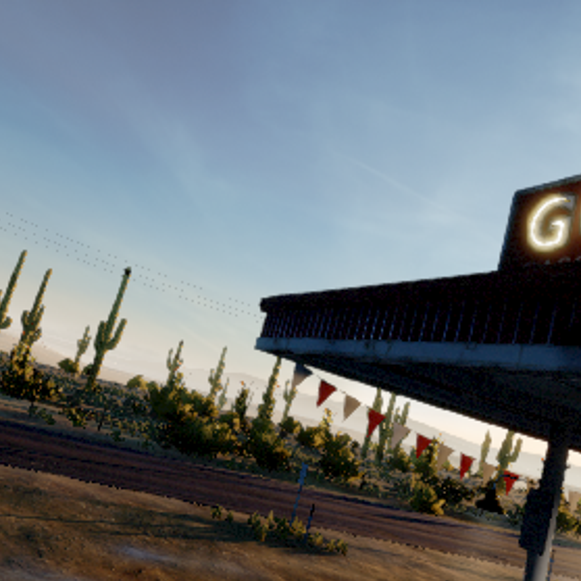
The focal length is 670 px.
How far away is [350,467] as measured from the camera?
34.0 metres

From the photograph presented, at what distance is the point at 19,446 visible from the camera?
63.0 ft

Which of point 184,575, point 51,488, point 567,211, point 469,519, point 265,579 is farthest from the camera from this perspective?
point 469,519

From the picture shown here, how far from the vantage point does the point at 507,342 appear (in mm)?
5355

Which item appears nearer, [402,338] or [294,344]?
[402,338]

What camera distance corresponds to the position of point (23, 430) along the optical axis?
905 inches

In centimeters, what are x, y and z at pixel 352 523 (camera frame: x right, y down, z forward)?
(202, 750, 2163)

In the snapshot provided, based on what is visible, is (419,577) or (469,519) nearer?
(419,577)

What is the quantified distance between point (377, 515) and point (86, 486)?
12982 millimetres

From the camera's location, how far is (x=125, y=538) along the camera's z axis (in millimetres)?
12924

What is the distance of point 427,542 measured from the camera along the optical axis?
2201 cm

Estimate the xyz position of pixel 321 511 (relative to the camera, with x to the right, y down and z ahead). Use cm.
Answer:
(106, 744, 2266)

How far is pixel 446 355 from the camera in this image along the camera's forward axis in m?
5.95

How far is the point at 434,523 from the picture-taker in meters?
28.0

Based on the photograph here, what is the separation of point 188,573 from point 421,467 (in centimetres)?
5049

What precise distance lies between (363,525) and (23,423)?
12947mm

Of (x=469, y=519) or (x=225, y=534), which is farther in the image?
(x=469, y=519)

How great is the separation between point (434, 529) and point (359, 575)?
1159 centimetres

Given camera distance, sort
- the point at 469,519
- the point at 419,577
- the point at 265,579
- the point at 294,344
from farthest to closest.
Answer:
1. the point at 469,519
2. the point at 419,577
3. the point at 265,579
4. the point at 294,344

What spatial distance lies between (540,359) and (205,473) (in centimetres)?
2079

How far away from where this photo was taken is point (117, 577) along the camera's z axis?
1067 centimetres

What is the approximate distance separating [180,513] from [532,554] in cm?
960

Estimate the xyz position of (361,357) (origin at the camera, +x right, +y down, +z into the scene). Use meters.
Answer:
(0.77, 0.73, 7.25)
